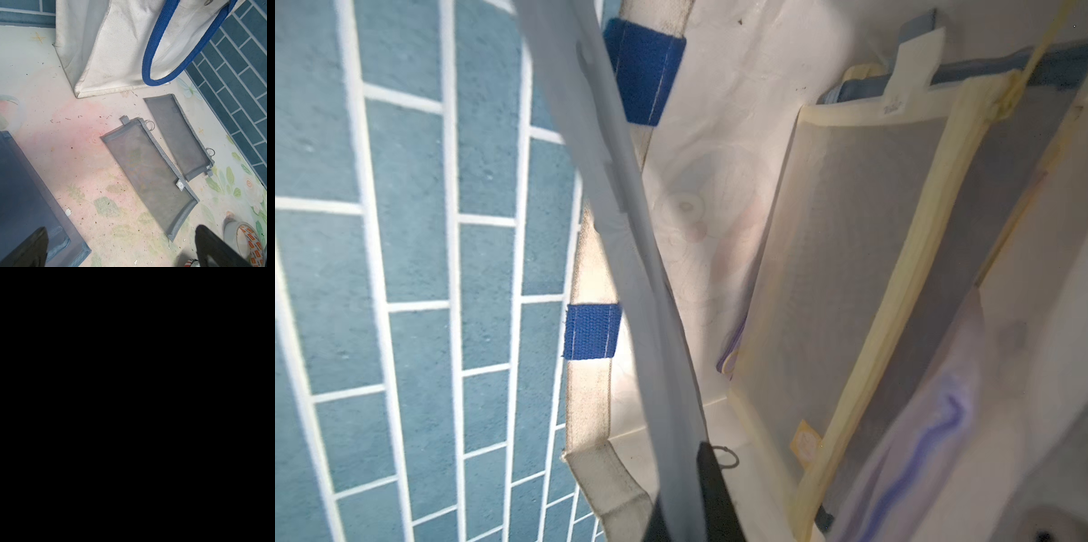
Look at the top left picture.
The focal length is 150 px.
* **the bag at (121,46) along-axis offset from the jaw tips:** 23.8 cm.
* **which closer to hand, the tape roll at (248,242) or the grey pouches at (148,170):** The grey pouches.
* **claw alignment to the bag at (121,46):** Left: 0.1 cm, up: 11.1 cm.
